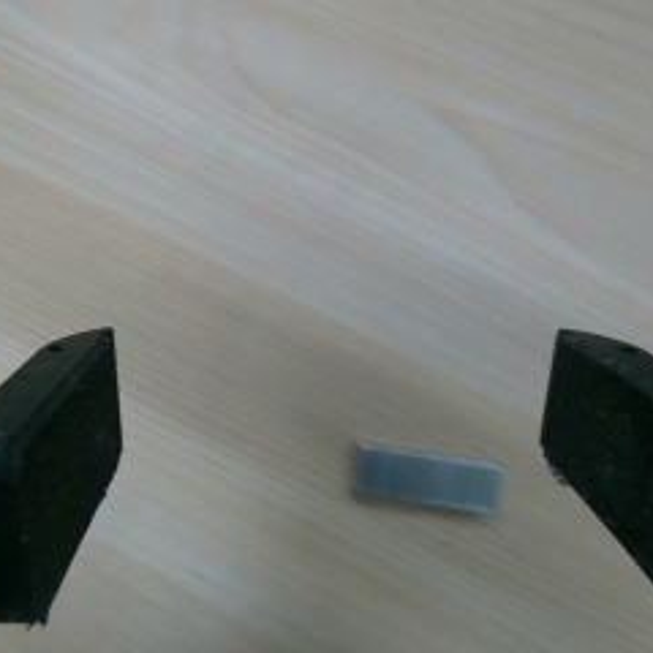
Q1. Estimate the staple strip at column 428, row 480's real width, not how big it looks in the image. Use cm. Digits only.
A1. 1.3

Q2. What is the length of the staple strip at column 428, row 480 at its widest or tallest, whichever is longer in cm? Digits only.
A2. 3.7

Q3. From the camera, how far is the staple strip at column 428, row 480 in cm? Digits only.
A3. 14.7

